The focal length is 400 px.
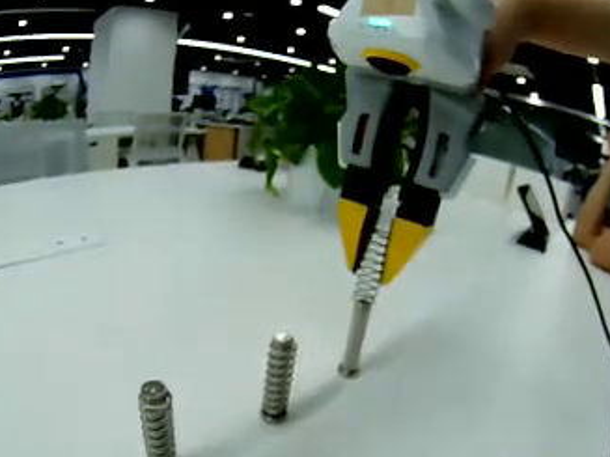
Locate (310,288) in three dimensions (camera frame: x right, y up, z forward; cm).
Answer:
(0.6, -6.4, 42.3)

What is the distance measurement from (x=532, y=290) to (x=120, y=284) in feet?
1.81

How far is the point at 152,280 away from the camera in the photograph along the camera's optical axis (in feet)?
1.27

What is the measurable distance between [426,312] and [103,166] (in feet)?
8.53

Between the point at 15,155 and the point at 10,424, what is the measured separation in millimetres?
1237

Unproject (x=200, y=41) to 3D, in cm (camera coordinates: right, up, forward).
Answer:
(-158.8, 307.6, 576.2)

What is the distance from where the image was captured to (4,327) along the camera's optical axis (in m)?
0.26

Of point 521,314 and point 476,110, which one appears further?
point 521,314

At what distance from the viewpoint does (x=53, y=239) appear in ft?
1.54

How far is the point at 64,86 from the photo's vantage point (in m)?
5.21

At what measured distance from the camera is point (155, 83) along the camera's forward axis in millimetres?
4998

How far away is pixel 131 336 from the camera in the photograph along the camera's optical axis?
288 mm

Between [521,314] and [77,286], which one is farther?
[521,314]

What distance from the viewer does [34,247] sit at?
1.442 ft

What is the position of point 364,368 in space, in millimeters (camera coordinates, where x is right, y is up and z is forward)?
(48, -107, 291)

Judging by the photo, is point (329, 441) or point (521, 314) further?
point (521, 314)

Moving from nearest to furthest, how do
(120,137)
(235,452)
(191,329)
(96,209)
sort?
(235,452) < (191,329) < (96,209) < (120,137)

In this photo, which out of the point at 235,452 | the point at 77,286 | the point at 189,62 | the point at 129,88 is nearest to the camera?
the point at 235,452

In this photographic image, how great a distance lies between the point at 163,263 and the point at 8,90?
256.43 inches

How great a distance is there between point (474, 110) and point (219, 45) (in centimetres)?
654.1

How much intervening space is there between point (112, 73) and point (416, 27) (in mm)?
5413

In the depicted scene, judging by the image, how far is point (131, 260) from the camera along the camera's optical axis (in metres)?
0.43

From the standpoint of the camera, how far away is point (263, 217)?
0.67 m
